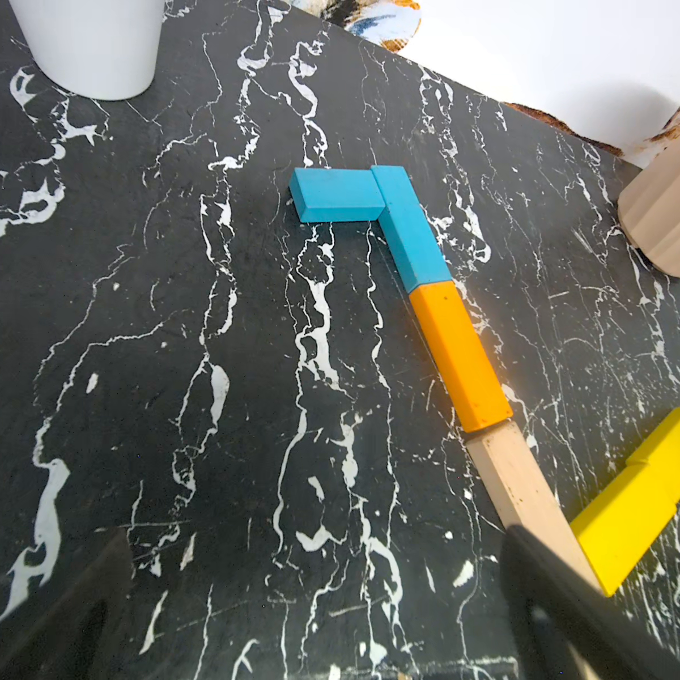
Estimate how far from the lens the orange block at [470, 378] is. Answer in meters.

~0.221m

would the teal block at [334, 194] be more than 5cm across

No

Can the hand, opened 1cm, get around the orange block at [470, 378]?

No

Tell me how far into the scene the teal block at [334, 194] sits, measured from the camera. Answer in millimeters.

~241mm

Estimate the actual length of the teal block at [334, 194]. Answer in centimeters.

~6.0cm

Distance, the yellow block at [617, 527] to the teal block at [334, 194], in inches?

~9.6in

